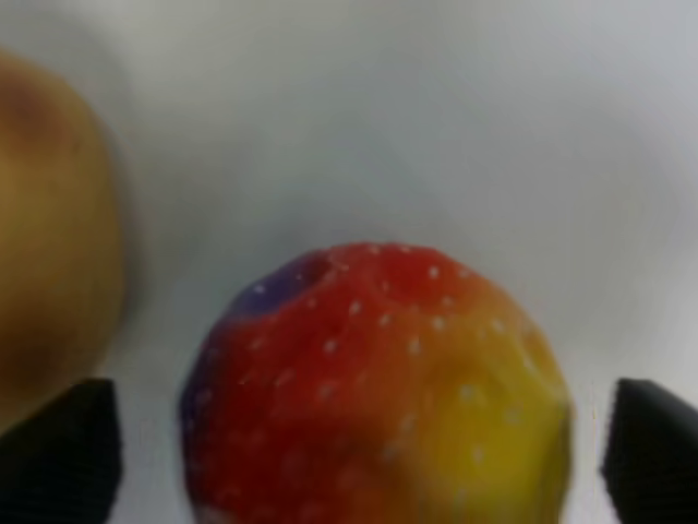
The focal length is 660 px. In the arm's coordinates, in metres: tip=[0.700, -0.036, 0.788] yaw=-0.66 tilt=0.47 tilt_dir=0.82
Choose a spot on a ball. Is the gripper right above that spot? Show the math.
Ball: pixel (382, 383)
Spot straight below the gripper: (365, 428)
Offset right in the image ≈ -0.001 m
Offset up in the image ≈ 0.012 m
Image right, in the arm's axes = (cos(yaw), sin(yaw)) = (cos(-0.66), sin(-0.66)) = (0.790, -0.613)
Image up, in the arm's axes = (-sin(yaw), cos(yaw)) = (0.613, 0.790)
Move = offset right * image right + offset up * image up = -0.001 * (0.790, -0.613) + 0.012 * (0.613, 0.790) = (0.007, 0.010) m
Target = tip + move = (0.700, -0.036) + (0.007, 0.010) = (0.707, -0.026) m
Length of the move = sqrt(0.007^2 + 0.010^2) = 0.012 m
Lined up (within 0.02 m)? 0.012 < 0.02, so yes
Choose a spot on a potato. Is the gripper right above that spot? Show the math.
Potato: pixel (49, 273)
Spot straight below the gripper: (365, 428)
Offset right in the image ≈ -0.051 m
Offset up in the image ≈ 0.027 m
Image right, in the arm's axes = (cos(yaw), sin(yaw)) = (cos(-0.66), sin(-0.66)) = (0.790, -0.613)
Image up, in the arm's axes = (-sin(yaw), cos(yaw)) = (0.613, 0.790)
Move = offset right * image right + offset up * image up = -0.051 * (0.790, -0.613) + 0.027 * (0.613, 0.790) = (-0.024, 0.053) m
Target = tip + move = (0.700, -0.036) + (-0.024, 0.053) = (0.676, 0.017) m
Length of the move = sqrt((-0.024)^2 + 0.053^2) = 0.058 m
Lined up (within 0.02 m)? 0.058 >= 0.02, so no
